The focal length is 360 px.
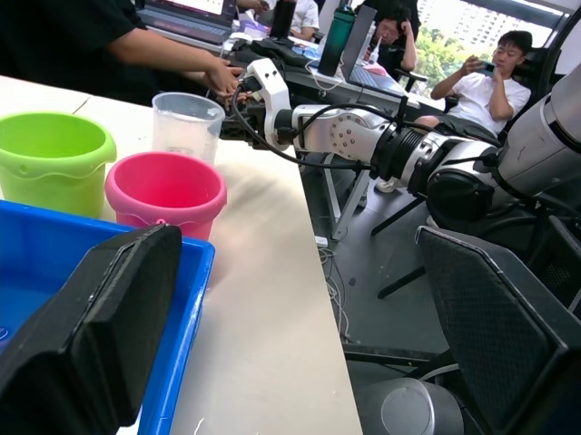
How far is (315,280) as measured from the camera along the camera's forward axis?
38.8 cm

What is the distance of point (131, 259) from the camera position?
0.068 metres

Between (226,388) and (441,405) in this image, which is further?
(441,405)

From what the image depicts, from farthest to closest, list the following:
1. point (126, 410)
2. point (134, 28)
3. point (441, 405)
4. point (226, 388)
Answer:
point (134, 28) > point (441, 405) > point (226, 388) > point (126, 410)

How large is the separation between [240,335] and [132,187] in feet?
0.562

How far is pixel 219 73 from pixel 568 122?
798 mm

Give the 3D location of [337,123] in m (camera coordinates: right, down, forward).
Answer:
(0.053, -0.106, 0.397)

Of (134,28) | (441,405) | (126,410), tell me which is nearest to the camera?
(126,410)

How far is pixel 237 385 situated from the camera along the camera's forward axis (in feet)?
0.888

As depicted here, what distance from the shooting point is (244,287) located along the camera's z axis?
0.359 m

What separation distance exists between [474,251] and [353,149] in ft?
1.113

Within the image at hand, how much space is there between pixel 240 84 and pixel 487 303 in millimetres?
433

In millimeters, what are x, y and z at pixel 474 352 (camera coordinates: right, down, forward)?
(37, 27, 71)

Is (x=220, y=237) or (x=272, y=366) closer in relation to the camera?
(x=272, y=366)

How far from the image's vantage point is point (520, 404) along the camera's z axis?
0.061 metres

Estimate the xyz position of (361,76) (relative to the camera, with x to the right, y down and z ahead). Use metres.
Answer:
(0.211, -0.419, 1.041)

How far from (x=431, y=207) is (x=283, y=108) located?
0.687ft

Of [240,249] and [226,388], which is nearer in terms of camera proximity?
[226,388]

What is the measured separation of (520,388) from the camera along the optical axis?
6.0cm

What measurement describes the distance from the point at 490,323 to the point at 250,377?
0.247m

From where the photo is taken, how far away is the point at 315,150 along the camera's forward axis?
43.5cm

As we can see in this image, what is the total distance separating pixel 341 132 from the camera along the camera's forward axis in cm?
40.0

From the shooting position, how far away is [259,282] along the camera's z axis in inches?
14.58
